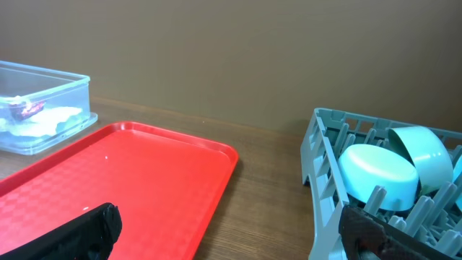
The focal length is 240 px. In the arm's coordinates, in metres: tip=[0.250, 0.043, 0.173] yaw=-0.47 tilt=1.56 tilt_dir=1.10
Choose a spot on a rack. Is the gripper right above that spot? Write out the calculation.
Rack: pixel (321, 166)
Where the gripper would land: below the image
Error right in the image: about 0.152 m
Error up in the image: about 0.223 m
Image right, in the arm's axes = (cos(yaw), sin(yaw)) = (cos(-0.47), sin(-0.47)) = (0.892, -0.453)
Image up, in the arm's axes = (-sin(yaw), cos(yaw)) = (0.453, 0.892)
Move = error right * image right + error up * image up = 0.152 * (0.892, -0.453) + 0.223 * (0.453, 0.892) = (0.237, 0.130) m
Goal = tip + move = (0.250, 0.043) + (0.237, 0.130) = (0.487, 0.173) m
Distance to move = sqrt(0.237^2 + 0.130^2) = 0.270 m
Lined up (within 0.02 m)? 0.270 >= 0.02, so no
